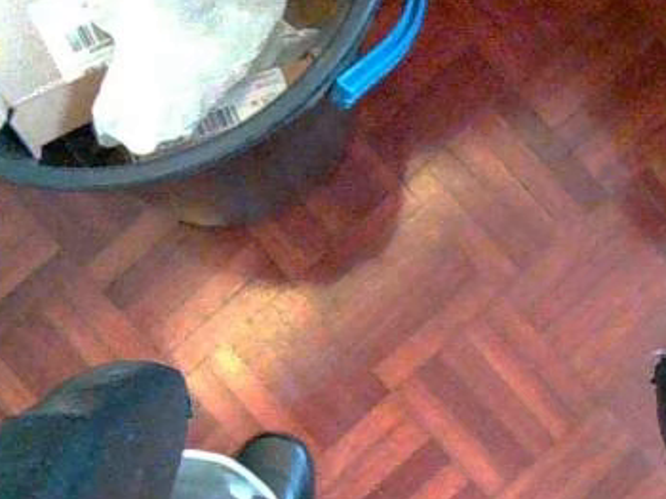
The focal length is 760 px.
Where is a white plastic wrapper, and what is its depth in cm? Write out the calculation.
Pixel: (196, 6)
Edge pixels: (103, 19), (262, 45)
Size in pixels = √((262 − 103)² + (45 − 19)²) = 161 px
True size ≈ 9.6 cm
Distance = focal length × true size / size in pixels = 760 × 9.6 / 161 = 45.3 cm
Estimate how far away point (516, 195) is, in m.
0.66
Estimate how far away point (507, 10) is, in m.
0.65
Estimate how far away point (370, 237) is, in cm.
65.8
